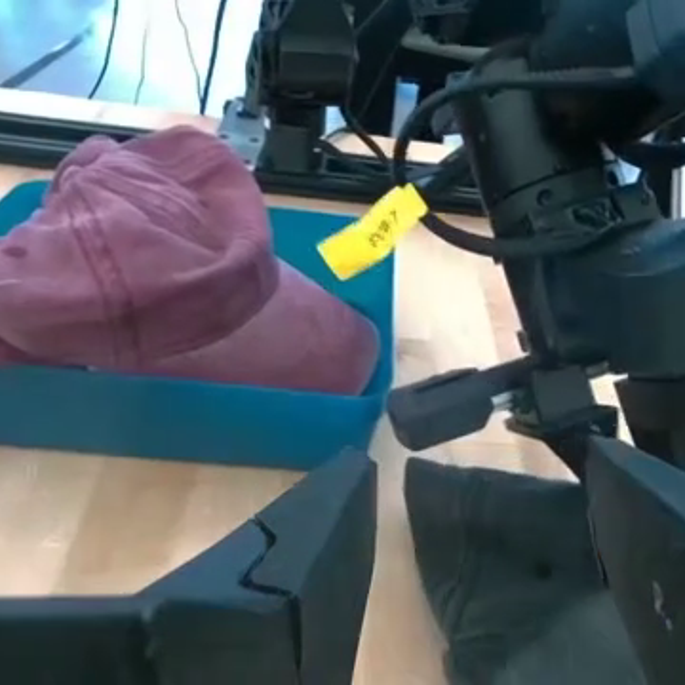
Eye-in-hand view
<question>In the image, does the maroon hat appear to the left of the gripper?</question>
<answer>yes</answer>
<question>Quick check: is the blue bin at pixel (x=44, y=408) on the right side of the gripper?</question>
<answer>no</answer>
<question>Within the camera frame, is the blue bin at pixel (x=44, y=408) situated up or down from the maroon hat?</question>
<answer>down</answer>
